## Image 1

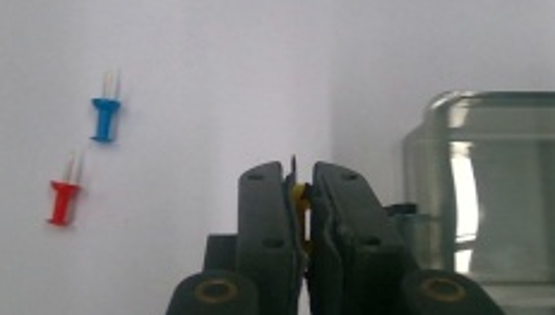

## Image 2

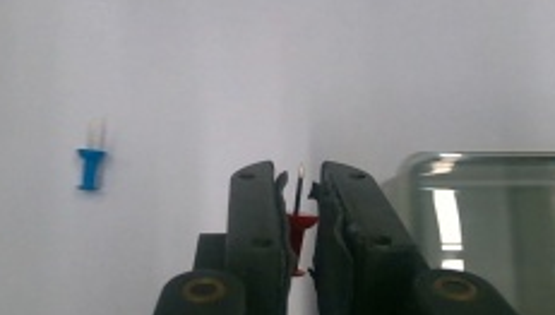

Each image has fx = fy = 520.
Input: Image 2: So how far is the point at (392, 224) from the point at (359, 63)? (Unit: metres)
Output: 0.108 metres
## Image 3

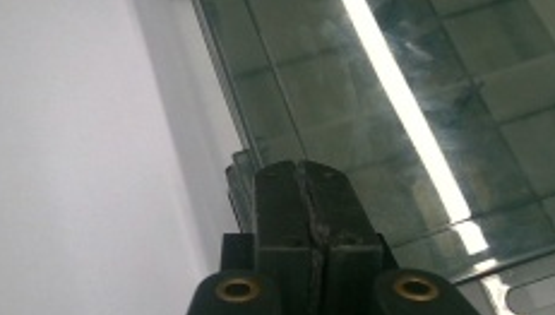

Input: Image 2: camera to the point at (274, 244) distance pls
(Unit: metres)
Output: 0.077 metres
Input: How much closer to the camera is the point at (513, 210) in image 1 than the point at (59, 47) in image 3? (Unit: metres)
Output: 0.036 metres
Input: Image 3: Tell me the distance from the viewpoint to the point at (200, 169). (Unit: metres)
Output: 0.184 metres
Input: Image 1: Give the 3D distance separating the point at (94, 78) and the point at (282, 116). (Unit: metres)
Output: 0.062 metres
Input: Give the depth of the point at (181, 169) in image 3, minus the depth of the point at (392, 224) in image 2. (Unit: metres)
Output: 0.102 metres
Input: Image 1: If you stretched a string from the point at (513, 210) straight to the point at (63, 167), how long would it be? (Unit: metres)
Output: 0.142 metres
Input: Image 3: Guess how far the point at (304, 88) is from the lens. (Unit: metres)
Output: 0.150 metres
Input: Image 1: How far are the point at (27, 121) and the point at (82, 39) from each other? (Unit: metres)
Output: 0.032 metres
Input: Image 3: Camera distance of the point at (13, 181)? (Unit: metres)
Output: 0.181 metres
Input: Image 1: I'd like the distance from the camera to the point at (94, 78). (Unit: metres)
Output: 0.166 metres
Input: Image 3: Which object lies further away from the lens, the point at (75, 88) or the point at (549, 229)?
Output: The point at (75, 88)
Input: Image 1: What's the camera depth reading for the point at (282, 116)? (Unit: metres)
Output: 0.168 metres
